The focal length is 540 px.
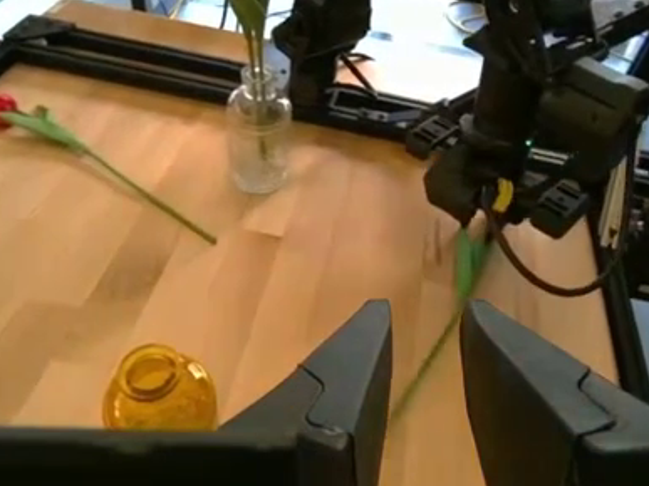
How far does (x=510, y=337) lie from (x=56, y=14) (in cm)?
85.1

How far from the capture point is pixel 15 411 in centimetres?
40.9

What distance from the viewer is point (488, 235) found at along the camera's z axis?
578 millimetres

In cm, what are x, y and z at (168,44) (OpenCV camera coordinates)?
(-21.0, -27.0, 74.6)

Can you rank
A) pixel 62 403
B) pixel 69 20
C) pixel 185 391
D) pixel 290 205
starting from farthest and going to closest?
pixel 69 20, pixel 290 205, pixel 62 403, pixel 185 391

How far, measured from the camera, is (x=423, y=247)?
0.559 m

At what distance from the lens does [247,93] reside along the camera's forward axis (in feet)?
1.735

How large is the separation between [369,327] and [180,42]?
0.752m

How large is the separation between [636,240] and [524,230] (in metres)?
0.224

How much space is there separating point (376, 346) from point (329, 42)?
1.873 feet

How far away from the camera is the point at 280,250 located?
1.753 ft

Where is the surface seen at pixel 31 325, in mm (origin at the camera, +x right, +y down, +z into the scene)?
(-235, 66, 456)

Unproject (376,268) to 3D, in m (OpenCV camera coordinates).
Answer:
(0.052, 0.025, 0.533)

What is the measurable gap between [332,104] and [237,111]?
0.184 meters

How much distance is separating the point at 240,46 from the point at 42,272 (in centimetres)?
42.5

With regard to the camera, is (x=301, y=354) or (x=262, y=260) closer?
(x=301, y=354)

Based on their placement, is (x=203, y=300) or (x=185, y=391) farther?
(x=203, y=300)

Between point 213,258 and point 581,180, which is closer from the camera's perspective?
point 581,180

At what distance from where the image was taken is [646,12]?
1.645ft

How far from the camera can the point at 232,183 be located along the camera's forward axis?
58.9 centimetres

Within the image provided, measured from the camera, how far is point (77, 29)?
0.726m

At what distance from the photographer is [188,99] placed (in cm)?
68.1

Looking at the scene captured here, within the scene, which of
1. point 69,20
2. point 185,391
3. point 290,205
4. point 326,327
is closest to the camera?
point 185,391
